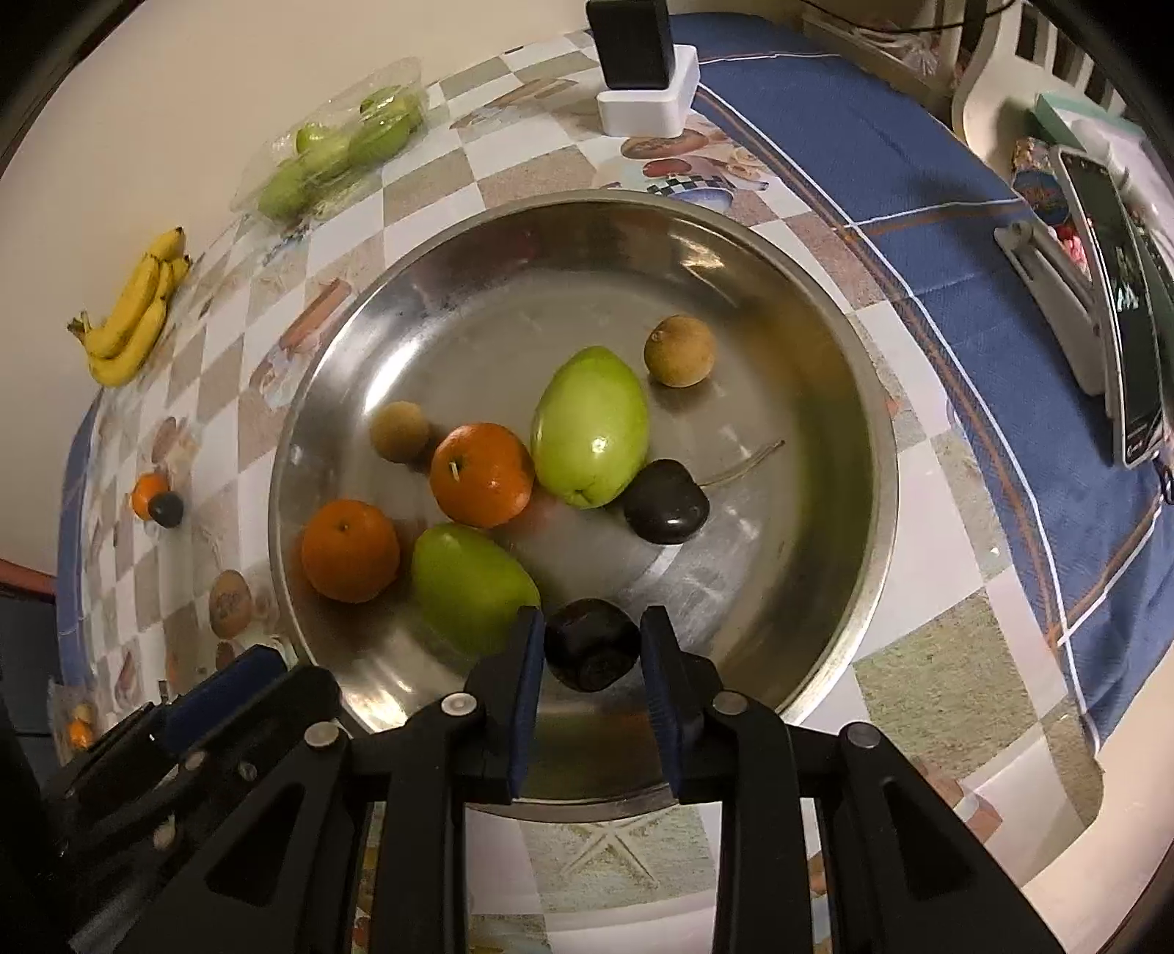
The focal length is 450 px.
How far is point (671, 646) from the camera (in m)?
0.100
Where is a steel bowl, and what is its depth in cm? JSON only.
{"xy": [470, 323], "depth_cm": 18.9}
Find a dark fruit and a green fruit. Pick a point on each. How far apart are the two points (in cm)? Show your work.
Dark fruit: at (593, 641), depth ~ 11.6 cm
Green fruit: at (588, 432), depth ~ 12.9 cm
Gap across the image ~ 5.7 cm
Depth gap = 12.9 - 11.6 = 1.3 cm
Total distance = sqrt(gap across the image**2 + depth gap**2) = sqrt(5.7**2 + 1.3**2) = 5.8 cm
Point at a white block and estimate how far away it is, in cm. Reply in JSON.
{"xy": [617, 117], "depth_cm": 19.3}
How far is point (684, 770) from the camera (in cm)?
6.6
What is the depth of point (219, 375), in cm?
24.4
